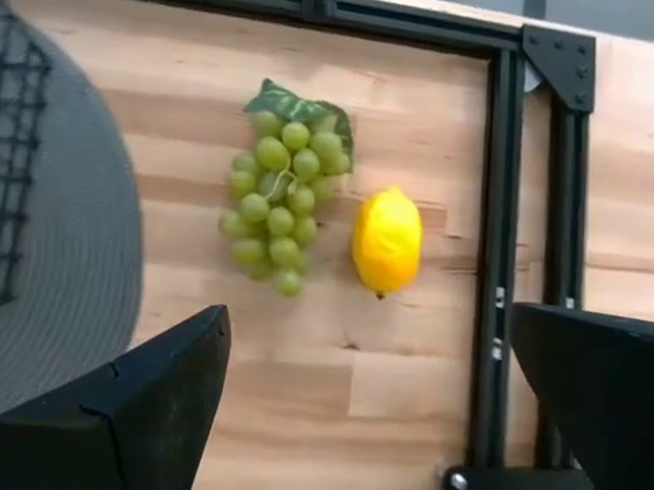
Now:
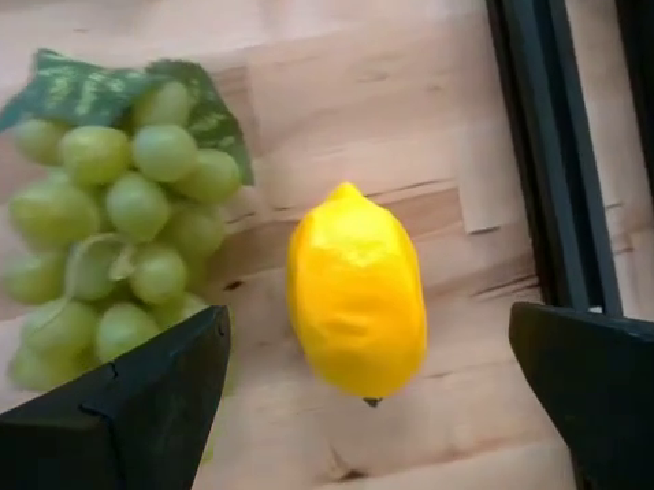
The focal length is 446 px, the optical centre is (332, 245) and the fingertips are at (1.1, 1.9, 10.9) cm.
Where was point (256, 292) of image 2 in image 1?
[329, 231]
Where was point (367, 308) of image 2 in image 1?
[397, 241]
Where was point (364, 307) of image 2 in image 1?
[396, 240]
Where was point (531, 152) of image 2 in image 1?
[488, 204]
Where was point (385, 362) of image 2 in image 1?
[396, 270]
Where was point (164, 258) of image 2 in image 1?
[307, 192]
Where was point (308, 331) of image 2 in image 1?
[366, 244]
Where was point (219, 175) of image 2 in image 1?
[342, 163]
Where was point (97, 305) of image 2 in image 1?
[271, 204]
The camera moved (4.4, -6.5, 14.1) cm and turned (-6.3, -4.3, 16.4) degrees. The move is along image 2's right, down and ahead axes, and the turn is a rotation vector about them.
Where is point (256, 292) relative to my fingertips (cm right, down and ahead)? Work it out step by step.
In image 1: (329, 231)
Lens distortion: small
With the camera's turn undone = (329, 231) rotated by (6.3, 4.3, -16.4) degrees = (351, 179)
Shift in y = 179 - 292 = -113 px
Pixels from centre = 179 - 245 = -66 px
Depth = (focal length * move down - pixels from centre * move ahead) / shift = (446 * (-6.5) - (-66) * 14.1) / (-113) = (-2899 - (-930.6)) / (-113) = -1968.4 / (-113) = 17.4 cm
Right of the camera = (x - centre x) * depth / focal length = (256 - 332) * 17.4 / 446 = -3.0 cm
Down from the camera = (y - centre y) * depth / focal length = (292 - 245) * 17.4 / 446 = 1.8 cm
Offset = (right, down, depth) - fingertips = (-3.0, 1.8, 17.4) - (1.1, 1.9, 10.9) = (-4.1, -0.1, 6.5) cm
Between the fingers? no
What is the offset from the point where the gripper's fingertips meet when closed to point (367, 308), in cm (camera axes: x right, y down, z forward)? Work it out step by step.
In image 1: (397, 241)
Lens distortion: small
With the camera's turn undone = (397, 241) rotated by (6.3, 4.3, -16.4) degrees = (421, 168)
Shift in y = 168 - 308 = -140 px
Pixels from centre = 168 - 245 = -77 px
Depth = (focal length * move down - pixels from centre * move ahead) / shift = (446 * (-6.5) - (-77) * 14.1) / (-140) = (-2899 - (-1085.7)) / (-140) = -1813.3 / (-140) = 13.0 cm
Right of the camera = (x - centre x) * depth / focal length = (367 - 332) * 13.0 / 446 = 1.0 cm
Down from the camera = (y - centre y) * depth / focal length = (308 - 245) * 13.0 / 446 = 1.8 cm
Offset = (right, down, depth) - fingertips = (1.0, 1.8, 13.0) - (1.1, 1.9, 10.9) = (-0.1, -0.1, 2.1) cm
Between the fingers? no
